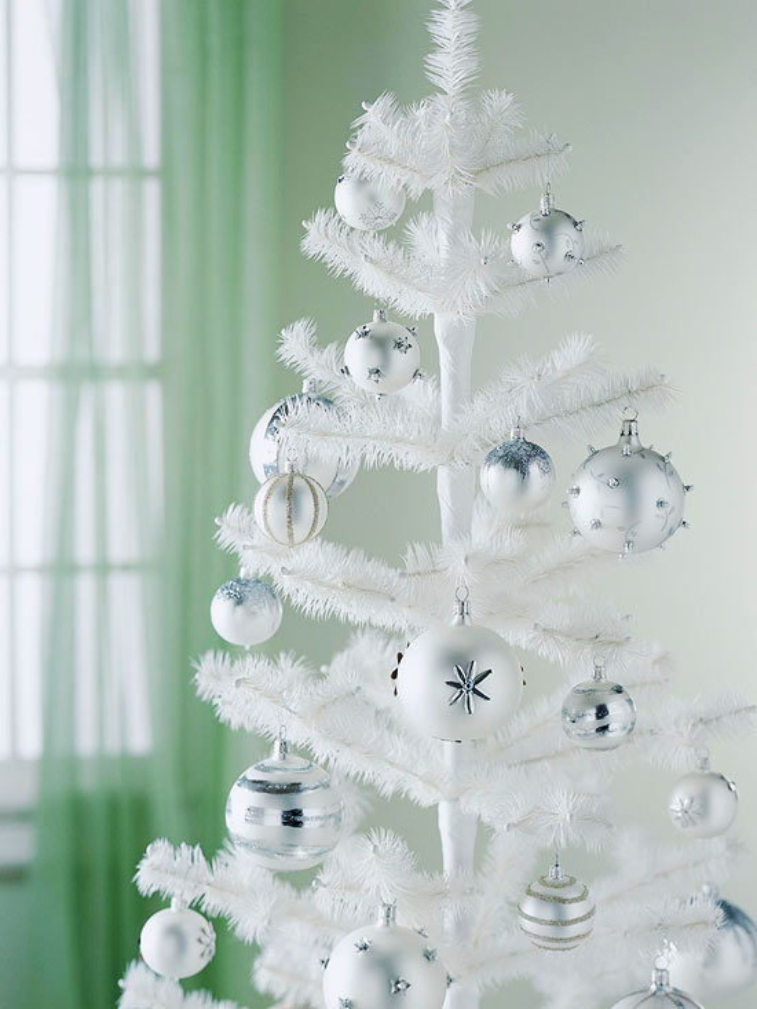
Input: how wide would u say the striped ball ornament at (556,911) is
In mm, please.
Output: around 54 mm
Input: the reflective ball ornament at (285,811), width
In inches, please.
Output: around 3.2 in
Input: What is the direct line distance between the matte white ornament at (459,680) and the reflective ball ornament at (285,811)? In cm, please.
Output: around 16.9 cm
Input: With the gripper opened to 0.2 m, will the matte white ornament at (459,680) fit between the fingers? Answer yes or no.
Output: yes
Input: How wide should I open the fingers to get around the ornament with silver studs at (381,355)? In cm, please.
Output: around 5.4 cm
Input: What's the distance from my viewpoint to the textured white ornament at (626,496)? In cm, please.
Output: around 120.1 cm
